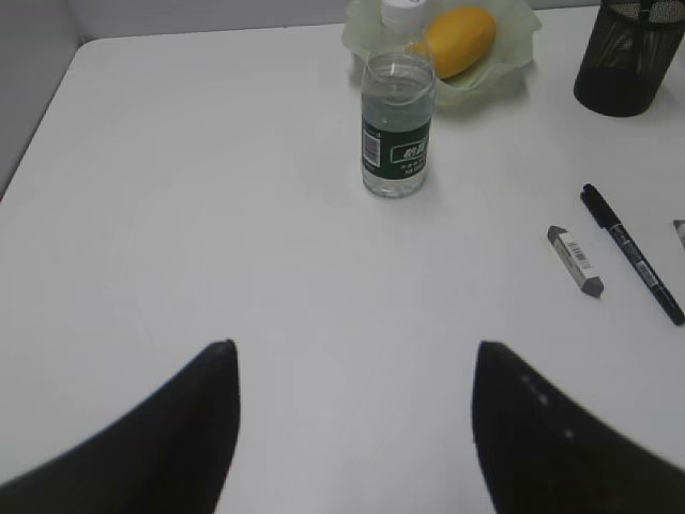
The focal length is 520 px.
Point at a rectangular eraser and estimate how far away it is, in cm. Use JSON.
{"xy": [572, 256], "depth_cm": 40.9}
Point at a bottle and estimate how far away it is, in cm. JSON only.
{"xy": [398, 82], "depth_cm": 39.4}
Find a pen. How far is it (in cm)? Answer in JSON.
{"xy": [607, 220], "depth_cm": 44.1}
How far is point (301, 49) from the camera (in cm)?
63.6
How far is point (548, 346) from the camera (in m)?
0.38
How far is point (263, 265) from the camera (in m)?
0.43
